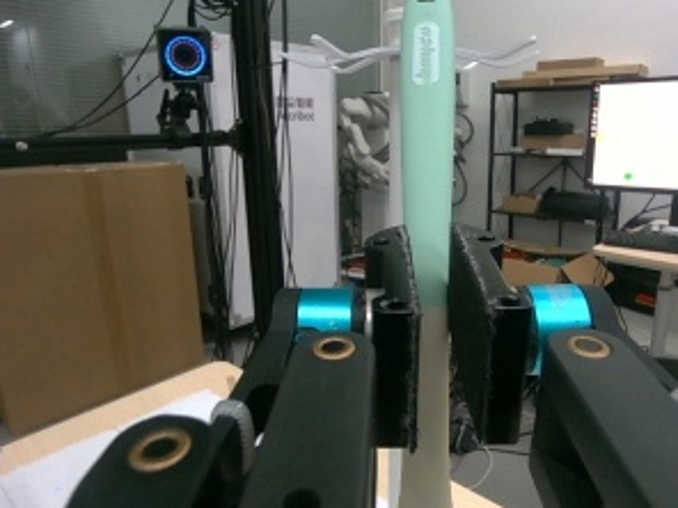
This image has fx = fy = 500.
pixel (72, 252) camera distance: 1.81m.
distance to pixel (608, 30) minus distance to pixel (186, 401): 1.72m.
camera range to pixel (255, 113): 1.38m.
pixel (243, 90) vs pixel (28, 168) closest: Pixel (243, 90).
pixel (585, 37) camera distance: 2.54m.
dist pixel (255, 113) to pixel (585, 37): 2.08m.
